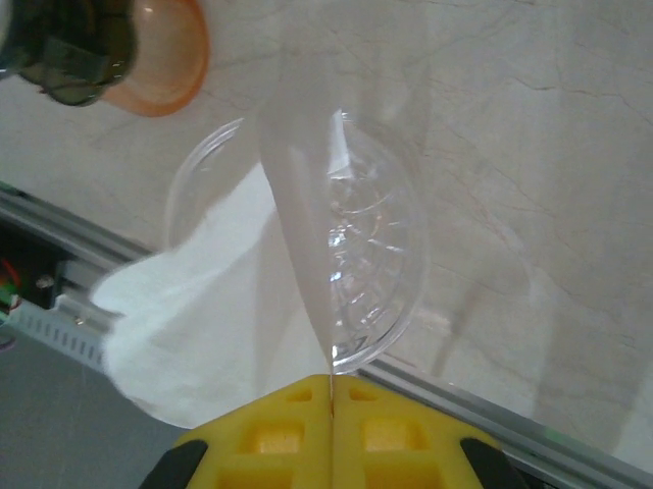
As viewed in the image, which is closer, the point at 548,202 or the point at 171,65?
the point at 548,202

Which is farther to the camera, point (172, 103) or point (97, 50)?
point (172, 103)

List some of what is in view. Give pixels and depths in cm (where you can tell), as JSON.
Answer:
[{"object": "clear dripper", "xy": [382, 256]}, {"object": "coffee filter", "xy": [204, 326]}, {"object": "bench", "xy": [532, 152], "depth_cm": 28.0}]

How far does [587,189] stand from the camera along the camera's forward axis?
0.915ft

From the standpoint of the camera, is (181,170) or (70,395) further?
(70,395)

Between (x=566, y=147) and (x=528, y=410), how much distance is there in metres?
0.214

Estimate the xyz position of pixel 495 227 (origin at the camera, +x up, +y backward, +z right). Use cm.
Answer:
(1.4, -29.9, 13.0)

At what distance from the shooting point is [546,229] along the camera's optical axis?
29.2 centimetres

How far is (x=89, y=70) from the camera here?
179mm

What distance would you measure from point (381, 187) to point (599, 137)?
0.151m

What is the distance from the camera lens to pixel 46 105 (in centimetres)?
35.3

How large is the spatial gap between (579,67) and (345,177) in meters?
0.172

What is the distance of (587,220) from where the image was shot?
28.4cm

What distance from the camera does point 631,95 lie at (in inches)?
10.18

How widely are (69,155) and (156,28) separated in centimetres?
14.3

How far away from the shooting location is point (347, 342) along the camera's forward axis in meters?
0.353

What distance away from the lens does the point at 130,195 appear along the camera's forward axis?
35.9 cm

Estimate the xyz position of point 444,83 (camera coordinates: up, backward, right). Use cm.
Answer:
(11.5, -28.0, 8.6)
